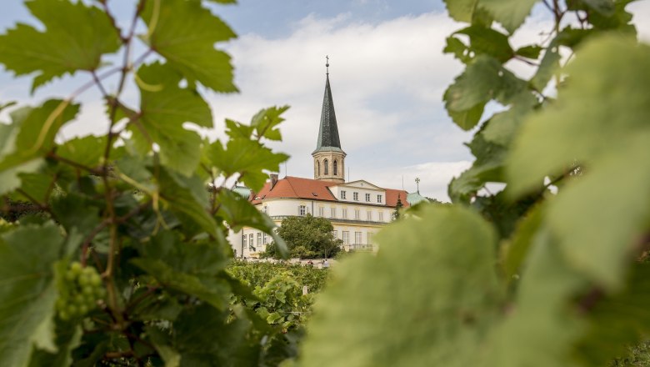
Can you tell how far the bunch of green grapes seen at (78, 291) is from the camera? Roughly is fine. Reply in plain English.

The camera is 1.3 m from the bunch of green grapes seen at (78, 291).

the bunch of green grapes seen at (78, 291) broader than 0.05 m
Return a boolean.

True

